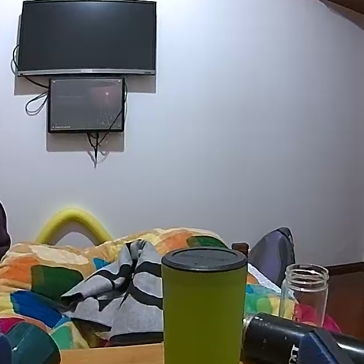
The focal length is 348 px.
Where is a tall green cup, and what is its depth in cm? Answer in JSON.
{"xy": [202, 349], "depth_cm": 24.5}
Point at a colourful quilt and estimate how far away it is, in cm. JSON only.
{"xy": [54, 275], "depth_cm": 93.5}
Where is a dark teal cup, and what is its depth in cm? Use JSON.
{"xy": [26, 360], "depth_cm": 34.2}
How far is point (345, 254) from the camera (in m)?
2.39
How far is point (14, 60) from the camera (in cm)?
160.4
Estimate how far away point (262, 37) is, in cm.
185.7
